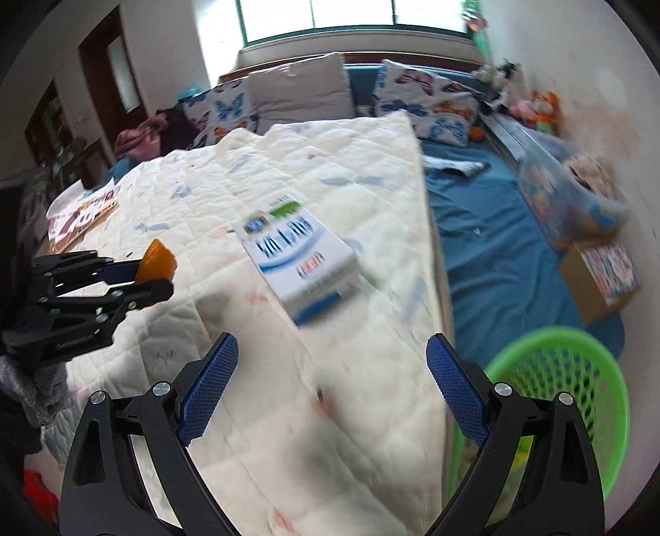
| pixel (x=446, y=137) depth value (meters) | 1.044 |
| camera-to-pixel (x=304, y=62) distance (meters) | 1.112 |
| depth of pixel (x=132, y=362) (meters) | 0.179 |
| estimated 3D distance, pixel (x=227, y=470) to pixel (x=304, y=62) (meters) | 1.652 |
| pixel (x=122, y=214) camera depth (meters) | 0.383 |
| which farther pixel (x=319, y=53) vs pixel (x=285, y=452) | pixel (x=319, y=53) |
